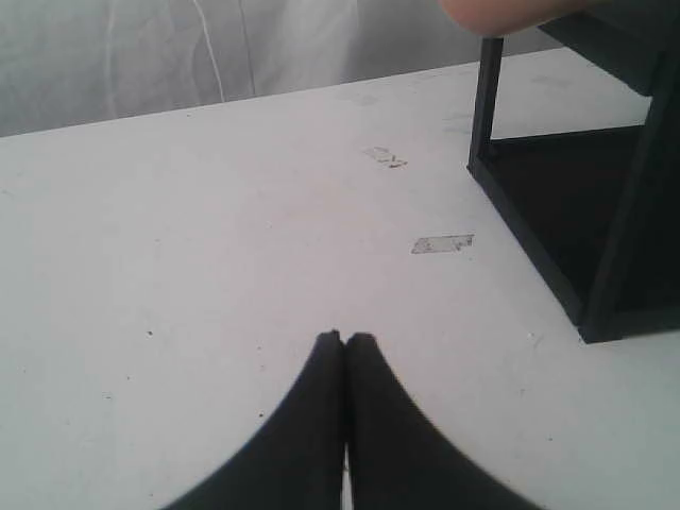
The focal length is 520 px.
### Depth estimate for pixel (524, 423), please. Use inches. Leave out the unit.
11.0

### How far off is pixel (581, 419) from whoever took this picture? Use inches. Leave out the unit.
11.0

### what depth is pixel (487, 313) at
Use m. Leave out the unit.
0.349

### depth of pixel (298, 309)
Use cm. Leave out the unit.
36.2

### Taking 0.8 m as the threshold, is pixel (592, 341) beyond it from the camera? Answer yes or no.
no

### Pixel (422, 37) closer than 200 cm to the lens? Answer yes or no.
yes

